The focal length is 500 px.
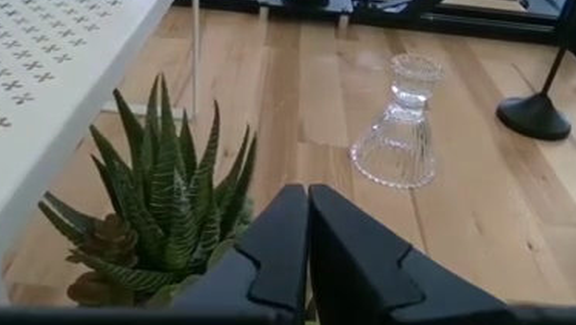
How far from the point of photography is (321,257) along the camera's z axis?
0.291 feet

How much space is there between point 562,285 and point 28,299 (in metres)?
0.357

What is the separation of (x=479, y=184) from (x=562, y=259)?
0.092 metres

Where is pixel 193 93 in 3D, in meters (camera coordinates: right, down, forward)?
(-0.099, -0.073, 0.515)

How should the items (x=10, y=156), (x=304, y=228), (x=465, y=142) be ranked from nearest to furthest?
(x=304, y=228)
(x=10, y=156)
(x=465, y=142)

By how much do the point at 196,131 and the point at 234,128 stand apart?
3.8cm

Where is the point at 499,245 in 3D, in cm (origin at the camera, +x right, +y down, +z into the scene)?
(15.9, 6.2, 38.8)

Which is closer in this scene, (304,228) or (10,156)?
(304,228)

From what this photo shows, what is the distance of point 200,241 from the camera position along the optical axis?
0.223 meters

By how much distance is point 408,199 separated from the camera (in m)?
0.422

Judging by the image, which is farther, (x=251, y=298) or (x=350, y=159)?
(x=350, y=159)

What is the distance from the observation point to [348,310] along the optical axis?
0.074 m

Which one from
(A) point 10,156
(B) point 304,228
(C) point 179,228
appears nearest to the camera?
(B) point 304,228

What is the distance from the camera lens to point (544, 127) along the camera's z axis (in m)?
0.521

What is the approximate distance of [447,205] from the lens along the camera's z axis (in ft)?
1.380

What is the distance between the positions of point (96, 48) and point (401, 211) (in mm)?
279

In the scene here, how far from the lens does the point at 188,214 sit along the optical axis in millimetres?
211

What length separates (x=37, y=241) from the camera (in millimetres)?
347

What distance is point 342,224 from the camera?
0.278ft

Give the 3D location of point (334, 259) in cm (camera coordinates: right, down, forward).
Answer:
(0.7, 1.5, 8.0)

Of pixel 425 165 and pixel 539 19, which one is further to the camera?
pixel 539 19

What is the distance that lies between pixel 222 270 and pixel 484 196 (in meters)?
0.406

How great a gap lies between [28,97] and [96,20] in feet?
0.245
